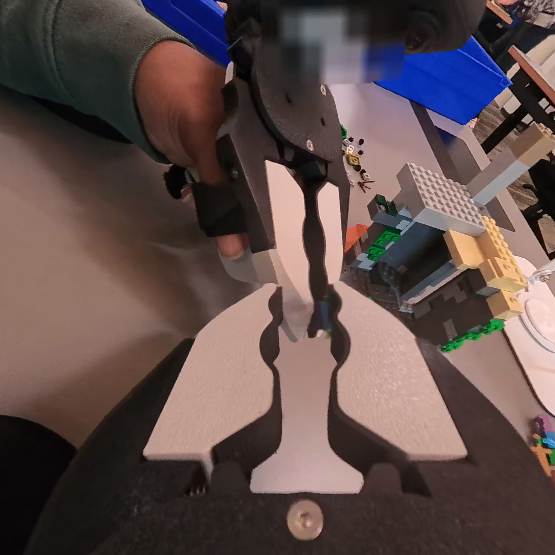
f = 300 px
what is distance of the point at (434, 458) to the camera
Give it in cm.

Estimated at 5.6 cm.

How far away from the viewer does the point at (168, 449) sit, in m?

Maybe 0.063 m.

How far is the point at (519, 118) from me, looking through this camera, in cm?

Around 203.3 cm.

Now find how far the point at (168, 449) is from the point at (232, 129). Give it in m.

The distance is about 0.120 m.

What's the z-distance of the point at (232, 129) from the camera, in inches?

I'd say 5.3 in.

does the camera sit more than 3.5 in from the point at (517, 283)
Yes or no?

yes

